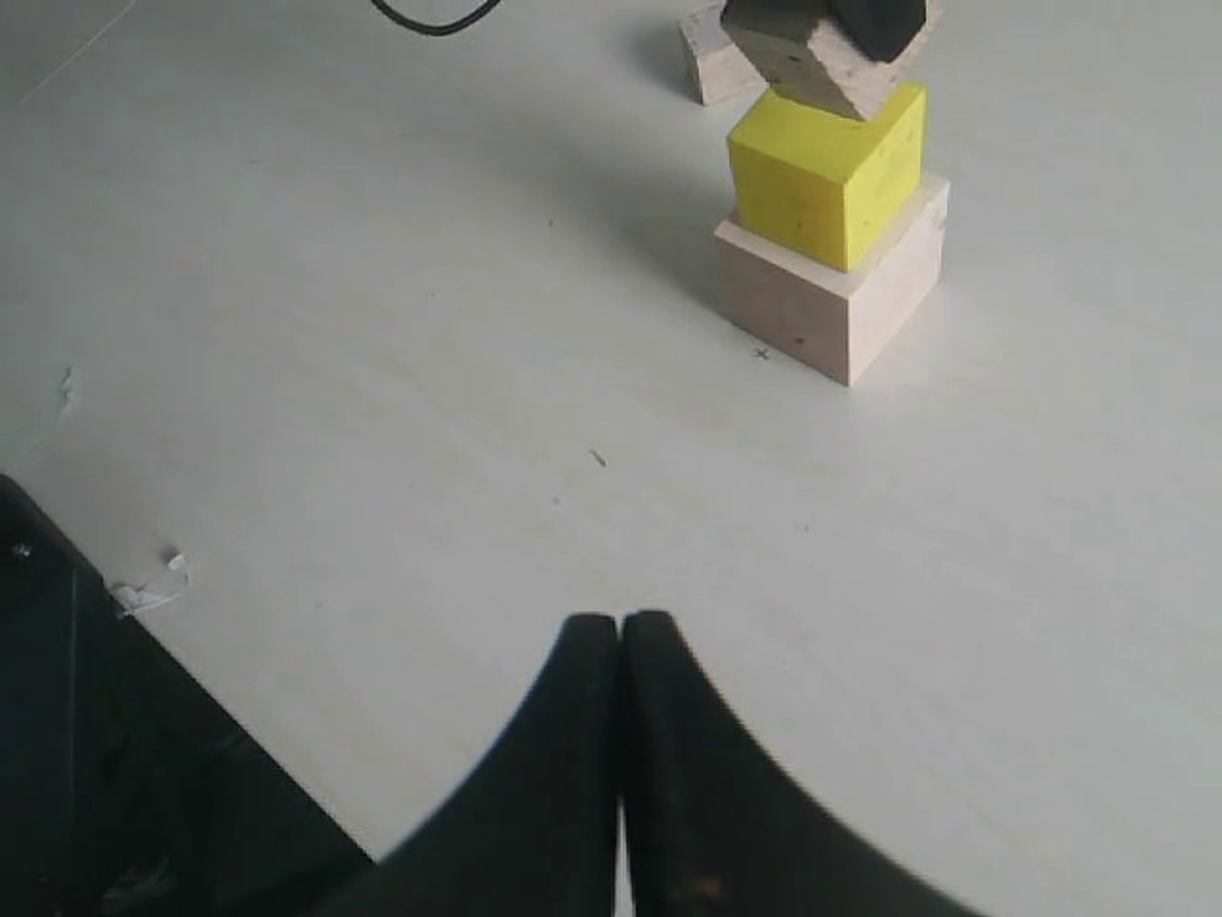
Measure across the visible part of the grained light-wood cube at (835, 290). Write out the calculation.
True size ≈ 11.3 cm
Endpoints: (726, 314), (941, 268)
Size in pixels = √((941 − 726)² + (314 − 268)²) = 220 px
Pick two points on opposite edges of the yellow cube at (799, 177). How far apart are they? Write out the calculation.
True size ≈ 8.6 cm
Endpoints: (734, 177), (921, 177)
Size in pixels = 921 − 734 = 187 px
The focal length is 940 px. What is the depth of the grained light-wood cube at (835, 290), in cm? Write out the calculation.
Depth = focal length × true size ÷ size in pixels = 940 × 11.3 ÷ 220 = 48.3 cm
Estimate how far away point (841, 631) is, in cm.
43.5
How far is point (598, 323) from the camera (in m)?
0.550
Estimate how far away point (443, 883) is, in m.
0.063
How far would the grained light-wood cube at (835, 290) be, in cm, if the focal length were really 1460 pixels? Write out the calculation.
Depth = focal length × true size ÷ size in pixels = 1460 × 11.3 ÷ 220 = 75.0 cm
